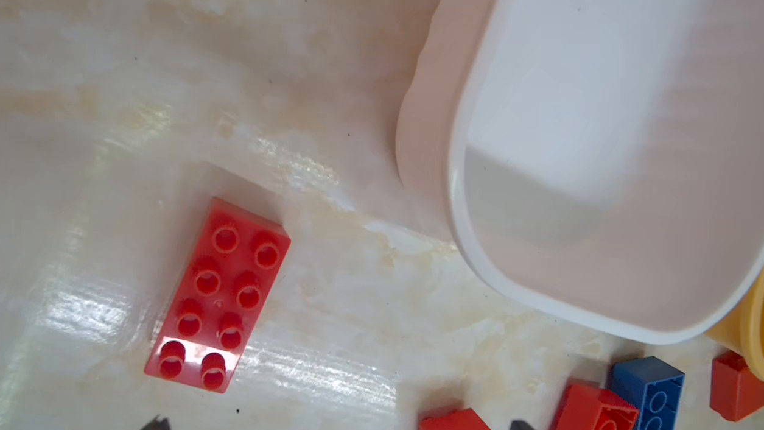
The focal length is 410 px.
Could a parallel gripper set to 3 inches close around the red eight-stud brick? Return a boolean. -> True
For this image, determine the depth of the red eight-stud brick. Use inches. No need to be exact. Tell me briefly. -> I'd say 6 inches.
